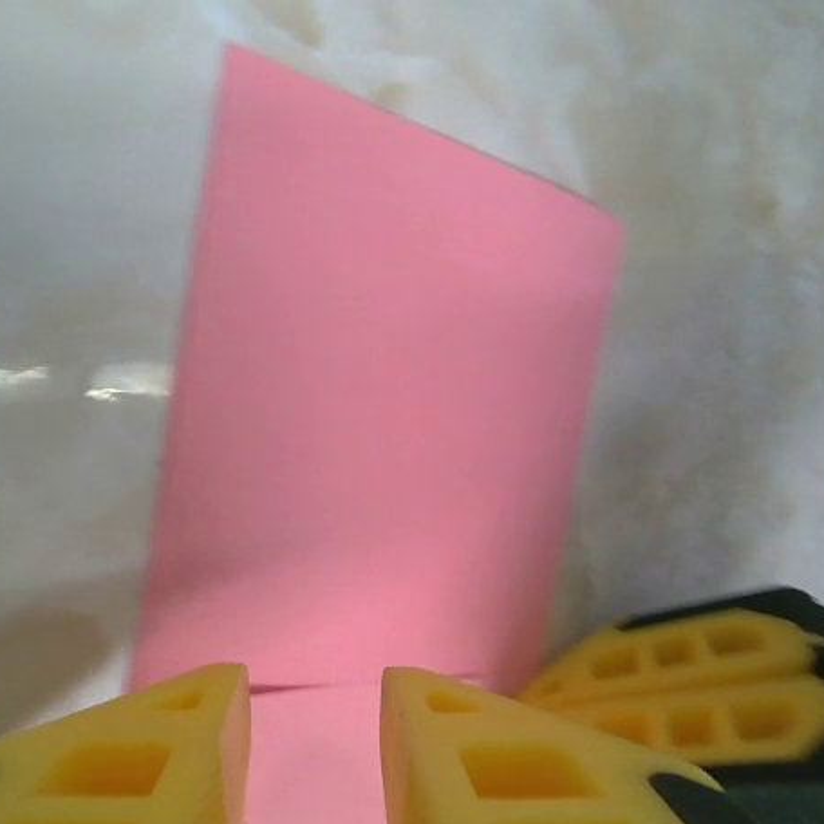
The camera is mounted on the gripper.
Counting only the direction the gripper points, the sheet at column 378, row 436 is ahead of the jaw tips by 4.3 cm.
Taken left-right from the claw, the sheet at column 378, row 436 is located 1.0 cm to the right.
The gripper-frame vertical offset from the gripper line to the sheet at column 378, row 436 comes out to 1.8 cm up.
